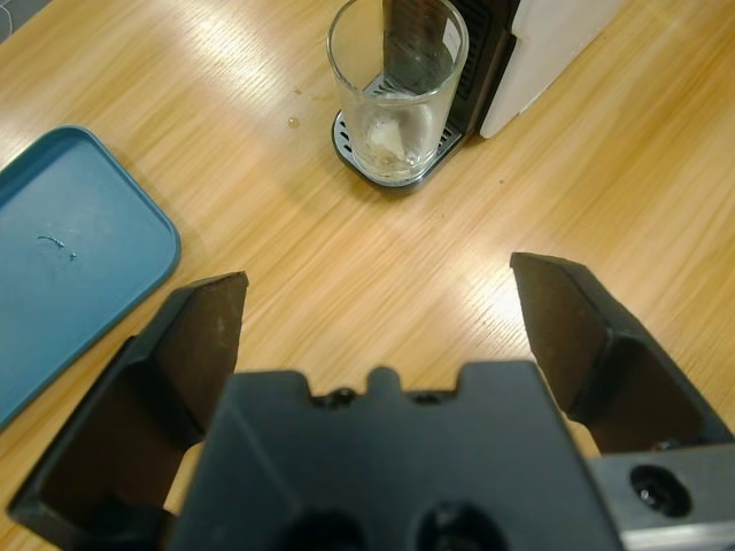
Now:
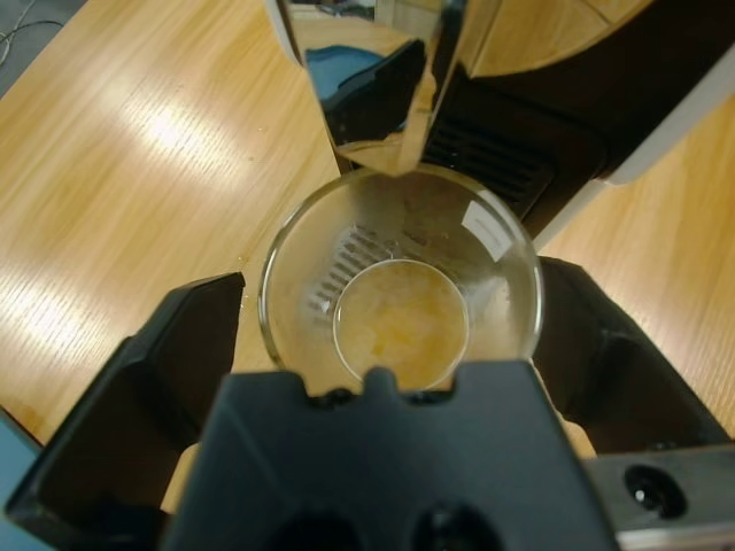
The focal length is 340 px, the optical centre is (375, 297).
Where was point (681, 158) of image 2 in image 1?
[617, 105]
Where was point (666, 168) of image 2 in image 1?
[604, 108]
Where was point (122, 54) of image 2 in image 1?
out of view
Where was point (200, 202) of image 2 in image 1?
[274, 46]
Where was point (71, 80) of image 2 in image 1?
out of view
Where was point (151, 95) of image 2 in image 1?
out of view
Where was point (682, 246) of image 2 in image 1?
[595, 159]
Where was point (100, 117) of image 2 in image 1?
out of view
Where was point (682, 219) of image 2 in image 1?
[602, 143]
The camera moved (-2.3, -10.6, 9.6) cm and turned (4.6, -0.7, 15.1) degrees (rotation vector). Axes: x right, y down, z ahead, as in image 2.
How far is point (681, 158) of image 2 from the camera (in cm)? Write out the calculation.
In image 1: (617, 105)
Lens distortion: small
Without the rotation = (617, 105) rotated by (-4.6, 0.7, -15.1) degrees = (559, 84)
Shift in x = 559 - 681 = -122 px
Pixels from centre = 559 - 375 = 184 px
Depth = (focal length · move right - pixels from centre · move ahead) / shift = (340 · (-2.3) - 184 · 9.6) / (-122) = (-782 - 1766.4) / (-122) = -2548.4 / (-122) = 20.9 cm
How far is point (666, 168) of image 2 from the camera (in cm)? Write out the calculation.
In image 1: (604, 108)
Lens distortion: small
Without the rotation = (604, 108) rotated by (-4.6, 0.7, -15.1) degrees = (548, 90)
Shift in x = 548 - 666 = -118 px
Pixels from centre = 548 - 375 = 173 px
Depth = (focal length · move right - pixels from centre · move ahead) / shift = (340 · (-2.3) - 173 · 9.6) / (-118) = (-782 - 1660.8) / (-118) = -2442.8 / (-118) = 20.7 cm
